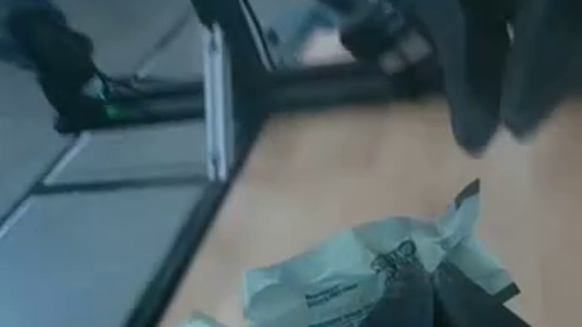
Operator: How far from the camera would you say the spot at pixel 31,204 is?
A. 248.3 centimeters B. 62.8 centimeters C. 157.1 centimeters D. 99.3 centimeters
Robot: A
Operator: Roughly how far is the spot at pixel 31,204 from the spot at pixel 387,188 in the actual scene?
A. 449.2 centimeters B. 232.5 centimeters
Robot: B
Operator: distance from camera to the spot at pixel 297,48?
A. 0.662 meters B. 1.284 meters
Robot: A
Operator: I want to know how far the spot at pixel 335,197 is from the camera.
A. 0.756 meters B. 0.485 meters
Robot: B
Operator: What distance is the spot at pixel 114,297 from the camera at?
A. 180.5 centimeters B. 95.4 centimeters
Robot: A
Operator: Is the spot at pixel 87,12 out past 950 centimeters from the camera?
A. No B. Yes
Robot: A
